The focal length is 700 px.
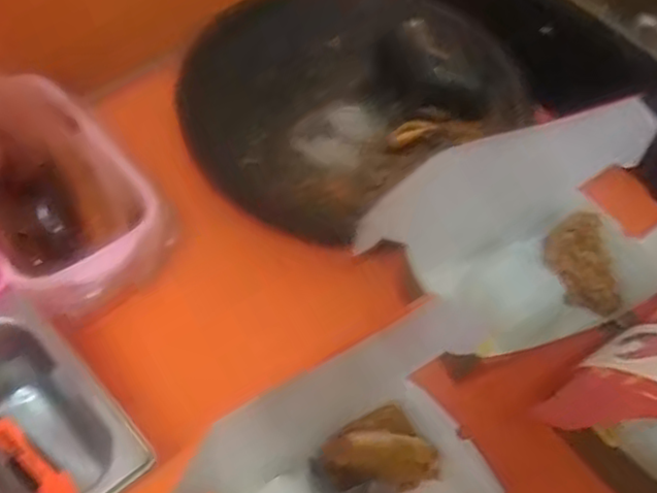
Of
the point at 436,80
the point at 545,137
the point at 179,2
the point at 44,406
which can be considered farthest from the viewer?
the point at 179,2

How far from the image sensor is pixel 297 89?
0.770 m

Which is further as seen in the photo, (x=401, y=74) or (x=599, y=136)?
(x=401, y=74)

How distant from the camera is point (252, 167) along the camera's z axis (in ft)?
2.301

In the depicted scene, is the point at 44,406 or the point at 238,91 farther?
the point at 238,91

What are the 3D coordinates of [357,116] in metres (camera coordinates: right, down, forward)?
(0.026, -0.131, 0.746)

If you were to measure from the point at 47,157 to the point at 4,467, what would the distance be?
27.3 cm

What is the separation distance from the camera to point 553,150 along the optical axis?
63.4cm

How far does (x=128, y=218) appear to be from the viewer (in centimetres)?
58.3

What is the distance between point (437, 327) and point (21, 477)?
13.59 inches

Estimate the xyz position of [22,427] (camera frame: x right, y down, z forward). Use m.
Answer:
(-0.248, 0.146, 0.528)

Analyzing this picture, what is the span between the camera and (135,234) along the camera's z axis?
1.936 ft

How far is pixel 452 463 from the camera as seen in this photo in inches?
21.73

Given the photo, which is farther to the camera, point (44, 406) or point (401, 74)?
point (401, 74)

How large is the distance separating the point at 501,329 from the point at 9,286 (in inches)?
17.19

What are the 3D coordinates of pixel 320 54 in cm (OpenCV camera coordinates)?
(-1.3, -20.8, 79.7)

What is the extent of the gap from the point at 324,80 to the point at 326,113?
45mm

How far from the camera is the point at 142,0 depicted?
3.672 ft

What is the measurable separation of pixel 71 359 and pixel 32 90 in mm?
265

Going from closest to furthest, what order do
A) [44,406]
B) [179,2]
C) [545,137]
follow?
[44,406]
[545,137]
[179,2]

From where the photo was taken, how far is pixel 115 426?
456 mm

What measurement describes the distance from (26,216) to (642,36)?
1.951 feet

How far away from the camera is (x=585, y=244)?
0.639 m
